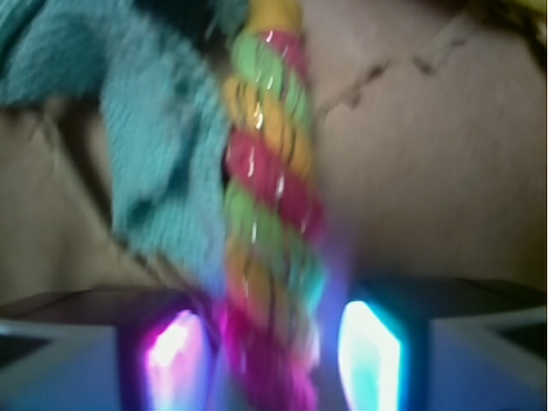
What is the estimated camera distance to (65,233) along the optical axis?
65 millimetres

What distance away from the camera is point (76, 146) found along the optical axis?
6.4cm

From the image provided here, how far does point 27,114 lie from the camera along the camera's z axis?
61 millimetres

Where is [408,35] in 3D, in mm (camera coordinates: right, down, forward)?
(34, -40, 61)

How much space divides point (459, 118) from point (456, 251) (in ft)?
0.10

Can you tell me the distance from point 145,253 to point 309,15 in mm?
65

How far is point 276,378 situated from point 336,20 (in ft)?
0.24

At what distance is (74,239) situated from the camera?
0.212 feet

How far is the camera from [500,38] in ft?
0.20

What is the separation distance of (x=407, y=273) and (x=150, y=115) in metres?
0.06

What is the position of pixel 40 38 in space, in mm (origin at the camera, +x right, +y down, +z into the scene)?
(-37, -29, 43)

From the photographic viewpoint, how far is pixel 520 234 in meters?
0.06

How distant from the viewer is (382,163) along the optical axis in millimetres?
63

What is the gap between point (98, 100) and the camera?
63 millimetres

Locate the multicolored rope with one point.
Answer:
(270, 196)
